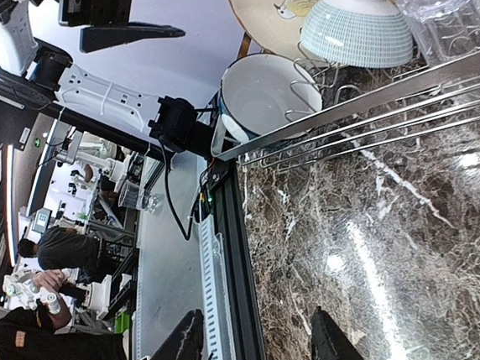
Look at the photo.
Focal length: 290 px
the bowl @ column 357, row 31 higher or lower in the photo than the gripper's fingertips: higher
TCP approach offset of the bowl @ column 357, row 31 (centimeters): 17.0
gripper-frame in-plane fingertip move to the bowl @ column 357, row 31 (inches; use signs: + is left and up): [-3.1, 4.2]
